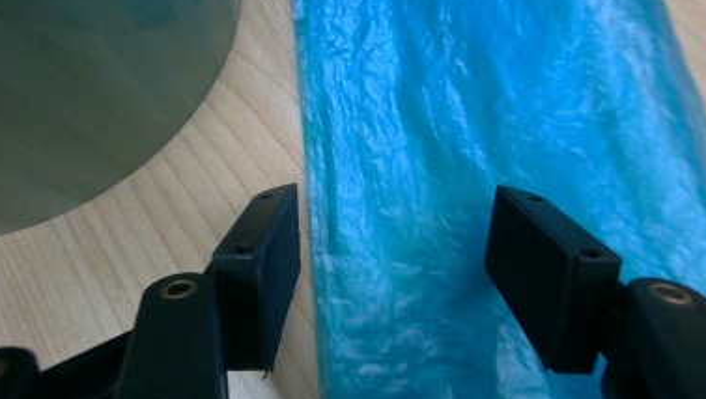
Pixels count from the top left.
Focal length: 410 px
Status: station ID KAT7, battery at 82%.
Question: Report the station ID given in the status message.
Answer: KAT7

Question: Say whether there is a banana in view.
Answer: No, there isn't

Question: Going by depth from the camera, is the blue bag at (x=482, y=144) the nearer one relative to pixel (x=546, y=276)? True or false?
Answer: False

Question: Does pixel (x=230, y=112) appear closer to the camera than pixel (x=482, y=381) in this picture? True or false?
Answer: False

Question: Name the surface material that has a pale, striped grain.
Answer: Wood or wood-look surface

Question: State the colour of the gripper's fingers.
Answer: The gripper's fingers are black.

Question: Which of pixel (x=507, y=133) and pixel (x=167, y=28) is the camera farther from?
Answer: pixel (x=507, y=133)

